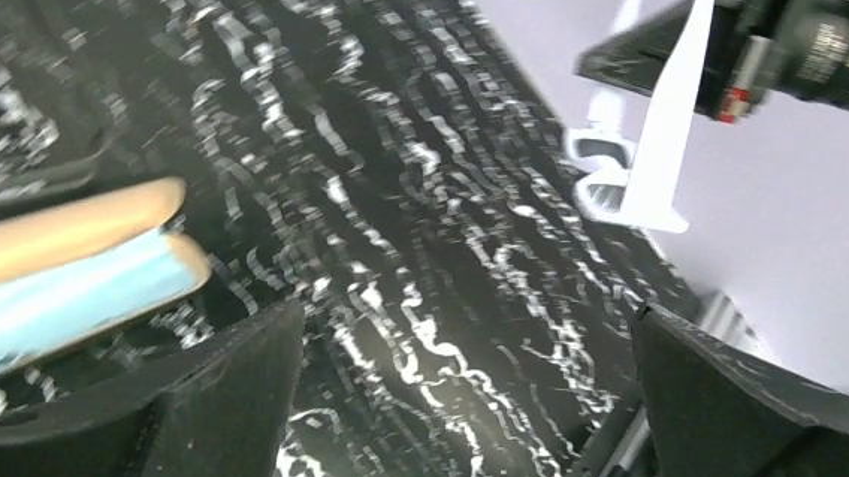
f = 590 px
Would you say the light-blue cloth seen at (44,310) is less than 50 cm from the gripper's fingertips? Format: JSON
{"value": true}
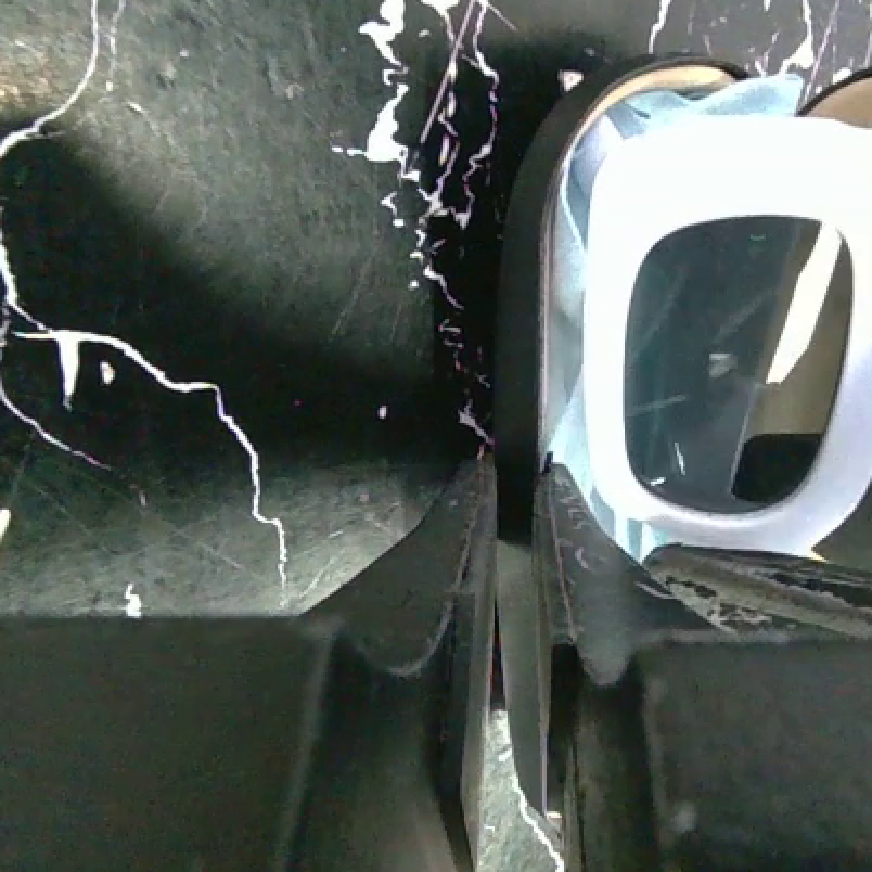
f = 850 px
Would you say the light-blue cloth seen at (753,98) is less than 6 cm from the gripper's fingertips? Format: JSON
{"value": false}
